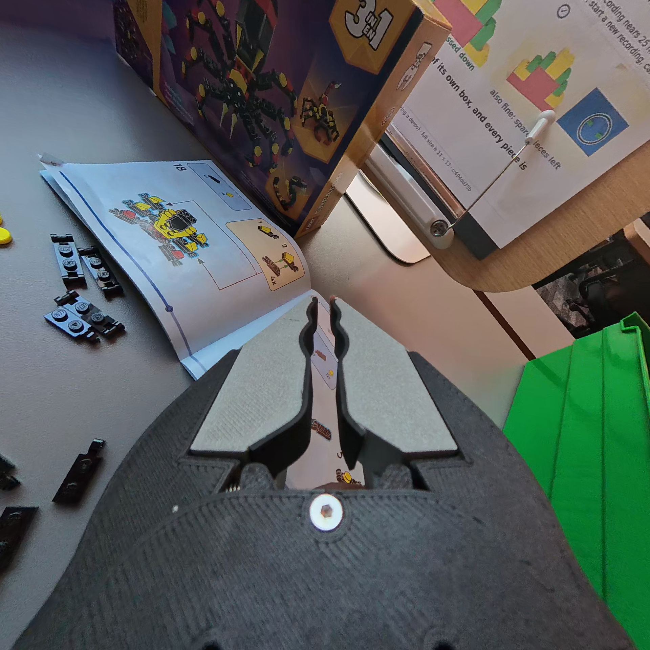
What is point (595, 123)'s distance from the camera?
17.1 centimetres

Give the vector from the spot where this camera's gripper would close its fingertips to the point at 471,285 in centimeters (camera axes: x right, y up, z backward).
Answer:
(11.6, 1.7, -6.3)

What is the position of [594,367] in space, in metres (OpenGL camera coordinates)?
(0.223, -0.035, -0.226)

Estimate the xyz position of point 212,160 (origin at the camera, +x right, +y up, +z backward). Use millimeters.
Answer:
(-88, 129, -214)

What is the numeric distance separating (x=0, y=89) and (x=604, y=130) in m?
0.36

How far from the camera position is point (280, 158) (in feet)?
0.60

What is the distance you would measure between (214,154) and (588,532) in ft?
1.07

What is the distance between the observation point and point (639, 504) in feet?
0.41

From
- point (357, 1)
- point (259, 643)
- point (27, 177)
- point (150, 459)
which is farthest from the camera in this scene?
point (27, 177)

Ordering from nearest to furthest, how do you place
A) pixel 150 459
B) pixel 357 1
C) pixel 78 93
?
pixel 150 459 < pixel 357 1 < pixel 78 93

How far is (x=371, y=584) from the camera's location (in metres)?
0.04

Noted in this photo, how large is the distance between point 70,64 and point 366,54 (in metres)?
0.21

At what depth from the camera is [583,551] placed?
0.410ft

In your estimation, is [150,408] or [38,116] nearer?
[150,408]

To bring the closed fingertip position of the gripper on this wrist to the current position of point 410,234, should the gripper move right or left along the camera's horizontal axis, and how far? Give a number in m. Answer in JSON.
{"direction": "right", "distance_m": 0.099}

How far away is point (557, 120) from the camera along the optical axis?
0.18 meters

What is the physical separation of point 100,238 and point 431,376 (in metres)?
0.16

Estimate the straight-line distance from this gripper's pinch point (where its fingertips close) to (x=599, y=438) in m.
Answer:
0.19

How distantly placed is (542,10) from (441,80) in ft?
0.20

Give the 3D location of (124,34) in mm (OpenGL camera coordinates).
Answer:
(-146, 210, -198)

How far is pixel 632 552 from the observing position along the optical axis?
112mm

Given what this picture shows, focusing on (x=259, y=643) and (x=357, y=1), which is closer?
(x=259, y=643)

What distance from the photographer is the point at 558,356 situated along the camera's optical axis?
282 millimetres

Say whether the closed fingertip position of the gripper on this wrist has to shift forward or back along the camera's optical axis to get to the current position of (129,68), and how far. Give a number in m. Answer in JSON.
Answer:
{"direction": "forward", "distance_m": 0.059}

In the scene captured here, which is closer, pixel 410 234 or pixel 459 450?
pixel 459 450

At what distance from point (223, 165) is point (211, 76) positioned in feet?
0.17

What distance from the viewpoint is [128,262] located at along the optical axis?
131 mm
